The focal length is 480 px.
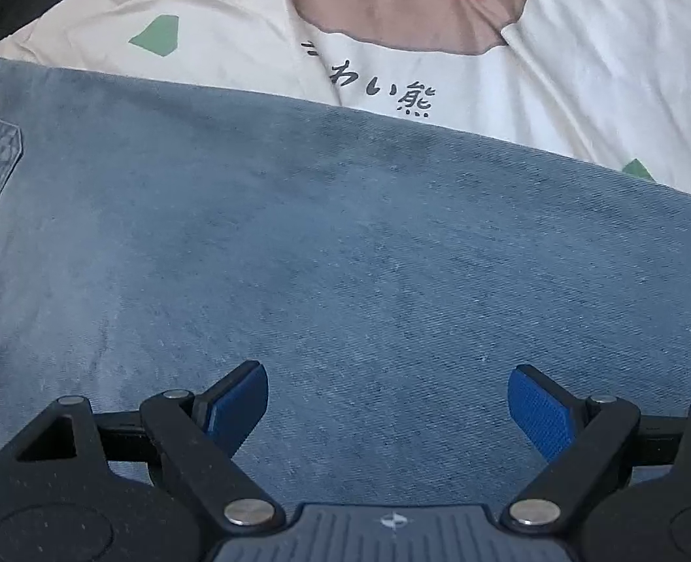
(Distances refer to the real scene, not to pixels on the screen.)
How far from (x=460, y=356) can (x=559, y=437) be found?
3.95 inches

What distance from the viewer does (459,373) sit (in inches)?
7.49

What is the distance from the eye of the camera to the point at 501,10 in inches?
10.76

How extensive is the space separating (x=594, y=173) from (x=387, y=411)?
0.479 ft

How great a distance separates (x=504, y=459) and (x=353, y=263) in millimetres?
106

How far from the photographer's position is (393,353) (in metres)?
0.199

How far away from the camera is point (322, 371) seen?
20.3cm

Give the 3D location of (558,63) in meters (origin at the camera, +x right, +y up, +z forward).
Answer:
(0.126, 0.131, 0.252)

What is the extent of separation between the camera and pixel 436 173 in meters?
0.223

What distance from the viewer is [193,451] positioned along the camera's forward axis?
0.073 m

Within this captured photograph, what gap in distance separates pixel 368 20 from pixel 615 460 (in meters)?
0.301

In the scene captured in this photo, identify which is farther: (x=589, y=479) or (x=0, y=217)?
(x=0, y=217)

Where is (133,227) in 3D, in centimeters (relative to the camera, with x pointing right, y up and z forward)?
(-11.6, 2.8, 24.8)

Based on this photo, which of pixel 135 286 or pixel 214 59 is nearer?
pixel 135 286

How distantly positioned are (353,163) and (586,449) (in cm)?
18.9

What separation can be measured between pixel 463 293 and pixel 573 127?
0.120 m

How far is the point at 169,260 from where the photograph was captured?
237 mm

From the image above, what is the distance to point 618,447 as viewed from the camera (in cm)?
6.8

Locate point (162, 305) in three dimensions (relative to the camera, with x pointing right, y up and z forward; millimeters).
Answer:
(-91, -13, 229)

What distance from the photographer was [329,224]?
22.6cm

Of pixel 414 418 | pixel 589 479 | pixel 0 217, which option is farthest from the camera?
pixel 0 217

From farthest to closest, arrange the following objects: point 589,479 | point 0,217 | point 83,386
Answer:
point 0,217
point 83,386
point 589,479

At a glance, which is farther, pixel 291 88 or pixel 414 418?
pixel 291 88
